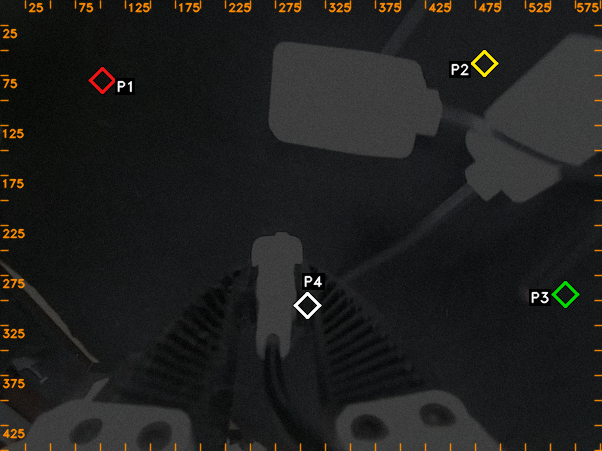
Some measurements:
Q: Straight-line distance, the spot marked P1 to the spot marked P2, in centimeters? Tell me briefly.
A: 14.4 cm or so.
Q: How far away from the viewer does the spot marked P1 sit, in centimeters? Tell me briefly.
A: Depth: 16.4 cm.
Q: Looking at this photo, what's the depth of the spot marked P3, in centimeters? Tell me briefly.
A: 20.5 cm or so.
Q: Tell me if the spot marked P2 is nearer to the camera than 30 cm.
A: Yes
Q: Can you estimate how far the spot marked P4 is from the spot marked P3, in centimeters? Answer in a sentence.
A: My estimate is 15.5 cm.
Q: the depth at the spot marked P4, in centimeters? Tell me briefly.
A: 11.5 cm, roughly.
